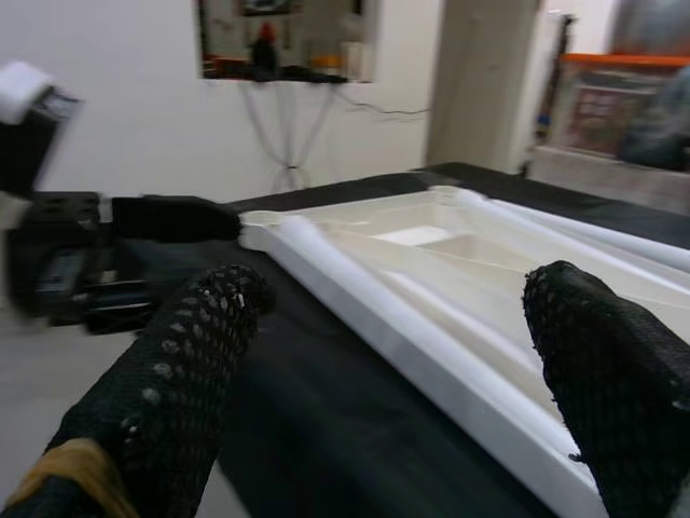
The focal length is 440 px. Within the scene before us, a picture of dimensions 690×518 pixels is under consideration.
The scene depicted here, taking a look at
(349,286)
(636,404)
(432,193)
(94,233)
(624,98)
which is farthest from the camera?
(624,98)

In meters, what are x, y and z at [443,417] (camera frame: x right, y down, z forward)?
(0.063, 0.108, 0.280)

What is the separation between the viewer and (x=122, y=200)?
0.221 meters

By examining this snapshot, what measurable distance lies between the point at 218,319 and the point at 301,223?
1.300ft

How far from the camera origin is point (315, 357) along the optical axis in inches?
12.99

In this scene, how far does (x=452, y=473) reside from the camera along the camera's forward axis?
0.241 meters

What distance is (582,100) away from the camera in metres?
1.113

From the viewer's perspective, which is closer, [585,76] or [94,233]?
[94,233]

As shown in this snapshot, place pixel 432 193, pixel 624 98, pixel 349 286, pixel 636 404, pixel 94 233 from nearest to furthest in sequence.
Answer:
pixel 636 404 → pixel 94 233 → pixel 349 286 → pixel 432 193 → pixel 624 98

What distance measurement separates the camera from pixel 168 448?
0.197ft

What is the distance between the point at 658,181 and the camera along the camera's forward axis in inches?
38.94

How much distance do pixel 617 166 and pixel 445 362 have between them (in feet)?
3.297

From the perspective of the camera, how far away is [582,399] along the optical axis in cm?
7.6

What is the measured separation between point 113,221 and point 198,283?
0.151 meters

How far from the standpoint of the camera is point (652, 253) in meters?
0.486

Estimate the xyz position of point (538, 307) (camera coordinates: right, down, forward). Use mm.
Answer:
(41, 12, 92)

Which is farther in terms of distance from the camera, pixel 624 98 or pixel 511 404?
pixel 624 98

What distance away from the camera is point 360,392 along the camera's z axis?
0.298 metres

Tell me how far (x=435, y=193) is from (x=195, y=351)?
0.614 metres

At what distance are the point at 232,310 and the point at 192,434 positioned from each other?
25 mm

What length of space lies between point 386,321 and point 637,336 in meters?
0.259

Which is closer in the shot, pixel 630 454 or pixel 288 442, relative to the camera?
pixel 630 454

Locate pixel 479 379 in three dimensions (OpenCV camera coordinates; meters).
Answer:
(0.083, 0.080, 0.268)
